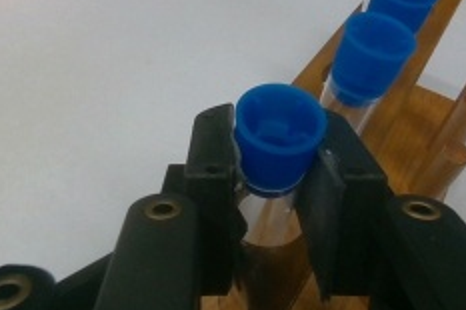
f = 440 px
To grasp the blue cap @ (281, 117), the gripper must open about 17 mm.
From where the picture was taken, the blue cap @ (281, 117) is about 93 mm away.
